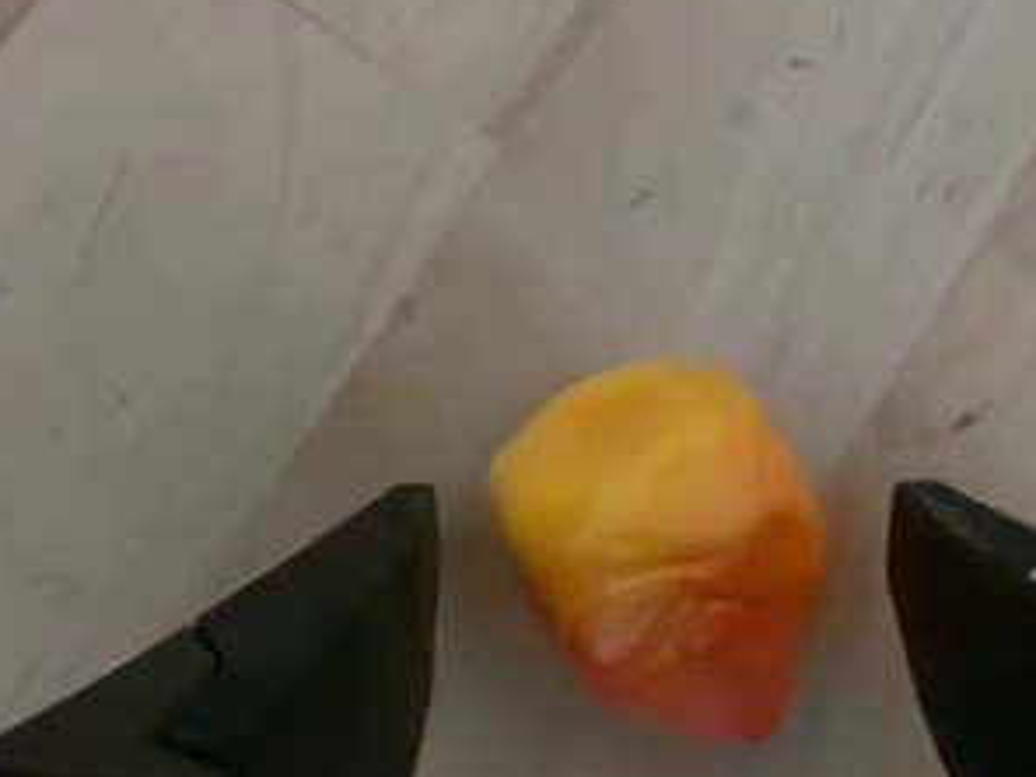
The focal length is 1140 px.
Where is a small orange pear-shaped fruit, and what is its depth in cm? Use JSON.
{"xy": [652, 491], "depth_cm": 9.3}
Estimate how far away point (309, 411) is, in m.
0.113
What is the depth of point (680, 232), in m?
0.118
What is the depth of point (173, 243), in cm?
11.3
